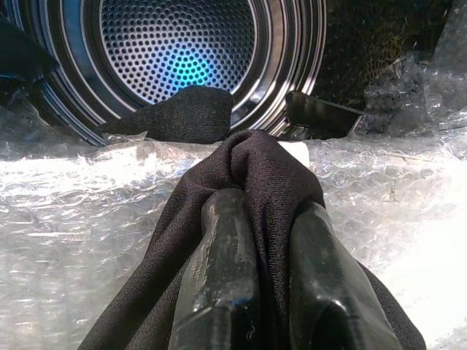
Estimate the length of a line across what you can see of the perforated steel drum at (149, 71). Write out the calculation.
True size ≈ 53.1 cm
Endpoints: (57, 71), (317, 71)
Apparent size = 317 - 57 = 260 px
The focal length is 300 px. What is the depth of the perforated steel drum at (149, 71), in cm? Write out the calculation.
Distance from the camera = focal length · true size / apparent size = 300 · 53.1 / 260 = 61.3 cm
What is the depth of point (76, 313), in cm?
11.8
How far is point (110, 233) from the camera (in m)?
0.12
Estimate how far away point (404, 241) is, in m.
0.15
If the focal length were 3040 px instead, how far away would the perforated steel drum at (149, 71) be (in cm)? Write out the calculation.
Distance from the camera = focal length · true size / apparent size = 3040 · 53.1 / 260 = 620.9 cm
